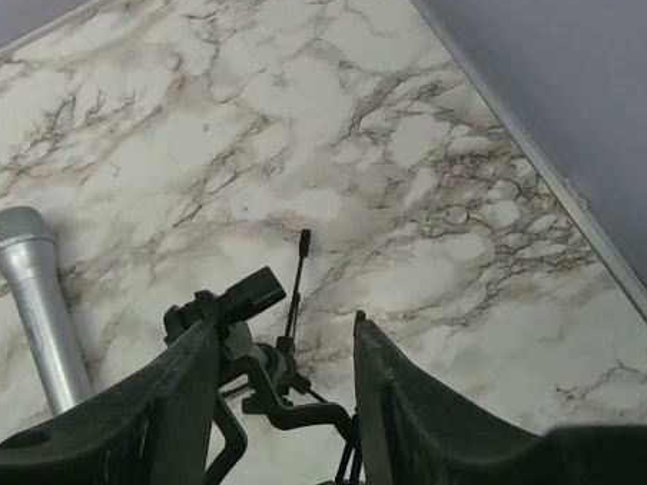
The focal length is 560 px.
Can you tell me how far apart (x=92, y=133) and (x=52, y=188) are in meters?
0.060

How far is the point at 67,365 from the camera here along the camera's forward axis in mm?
417

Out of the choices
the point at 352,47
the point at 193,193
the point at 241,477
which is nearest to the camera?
the point at 241,477

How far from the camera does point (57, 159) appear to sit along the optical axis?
49.2 centimetres

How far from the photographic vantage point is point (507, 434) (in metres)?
0.075

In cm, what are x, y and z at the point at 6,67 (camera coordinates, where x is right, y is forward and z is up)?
(-29.7, 51.9, 16.4)

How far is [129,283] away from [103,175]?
102 mm

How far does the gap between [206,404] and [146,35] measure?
1.593 feet

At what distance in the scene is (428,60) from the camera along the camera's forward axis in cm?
50.8

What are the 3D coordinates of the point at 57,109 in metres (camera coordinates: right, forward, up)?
(-0.242, 0.506, 0.121)

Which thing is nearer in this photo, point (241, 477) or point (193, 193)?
point (241, 477)

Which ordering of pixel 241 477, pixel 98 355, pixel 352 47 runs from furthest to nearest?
1. pixel 352 47
2. pixel 98 355
3. pixel 241 477

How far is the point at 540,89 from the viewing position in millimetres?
480

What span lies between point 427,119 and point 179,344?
0.409m

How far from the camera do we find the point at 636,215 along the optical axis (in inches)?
17.69

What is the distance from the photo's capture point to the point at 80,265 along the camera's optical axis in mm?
466

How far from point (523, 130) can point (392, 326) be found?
8.26 inches

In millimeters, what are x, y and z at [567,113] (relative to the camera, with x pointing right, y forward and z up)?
(199, 465, 105)

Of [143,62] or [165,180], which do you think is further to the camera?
[143,62]

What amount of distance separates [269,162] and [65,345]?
0.221 meters

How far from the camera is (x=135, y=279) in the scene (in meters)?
0.461

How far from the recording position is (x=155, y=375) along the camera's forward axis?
10.3cm
